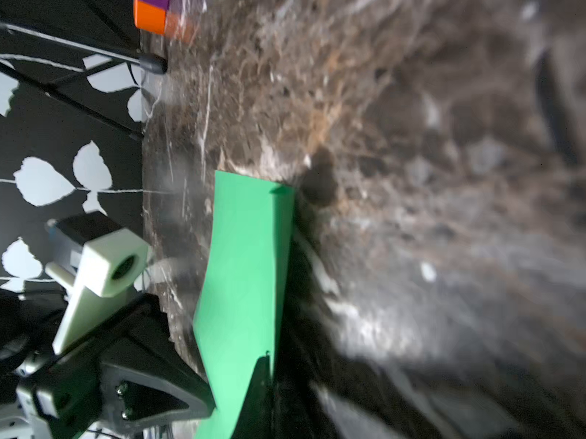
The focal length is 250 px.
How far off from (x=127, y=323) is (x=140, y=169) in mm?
515

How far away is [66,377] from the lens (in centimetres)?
12.7

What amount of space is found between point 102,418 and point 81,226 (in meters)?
0.120

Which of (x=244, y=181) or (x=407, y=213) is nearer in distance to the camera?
(x=407, y=213)

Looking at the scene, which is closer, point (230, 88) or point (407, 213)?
point (407, 213)

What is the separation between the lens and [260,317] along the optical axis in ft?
0.361

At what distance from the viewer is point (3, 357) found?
0.147m

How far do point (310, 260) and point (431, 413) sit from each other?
4.7 cm

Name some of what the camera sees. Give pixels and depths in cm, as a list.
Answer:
- green paper (243,265): 12.4 cm
- orange block (152,17): 25.7 cm

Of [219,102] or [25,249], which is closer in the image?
[219,102]

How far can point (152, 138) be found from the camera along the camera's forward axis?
15.90 inches

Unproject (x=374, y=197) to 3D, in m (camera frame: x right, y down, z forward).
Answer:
(0.020, -0.005, 0.066)

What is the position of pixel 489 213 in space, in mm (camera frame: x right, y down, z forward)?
(34, -1, 48)

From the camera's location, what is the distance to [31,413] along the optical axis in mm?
121

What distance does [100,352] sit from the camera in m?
0.145

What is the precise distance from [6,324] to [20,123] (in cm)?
50.3

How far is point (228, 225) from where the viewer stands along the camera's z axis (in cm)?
13.9

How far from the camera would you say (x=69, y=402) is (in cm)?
12.7
